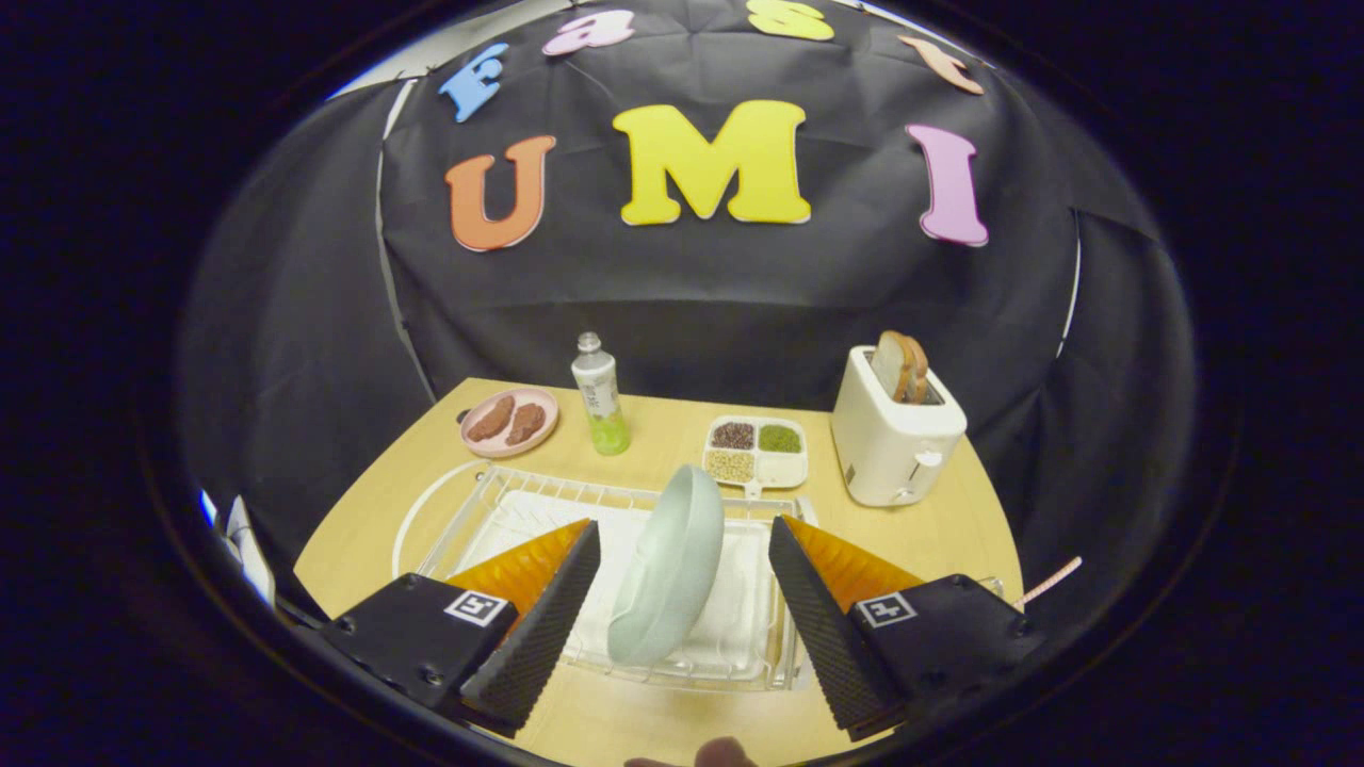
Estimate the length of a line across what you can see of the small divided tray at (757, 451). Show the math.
Physical size ≈ 16.4 cm
Edges: (703, 453), (808, 461)
Size in the image = sqrt((808 - 703)^2 + (461 - 453)^2) = 105 px
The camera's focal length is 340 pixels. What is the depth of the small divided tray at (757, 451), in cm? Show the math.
Distance = focal length * physical size / size in the image = 340 * 16.4 / 105 = 53.1 cm
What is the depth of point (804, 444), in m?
0.53
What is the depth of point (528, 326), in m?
0.70
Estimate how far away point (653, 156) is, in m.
0.46
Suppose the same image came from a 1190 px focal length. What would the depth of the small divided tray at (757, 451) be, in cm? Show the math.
Distance = focal length * physical size / size in the image = 1190 * 16.4 / 105 = 185.9 cm
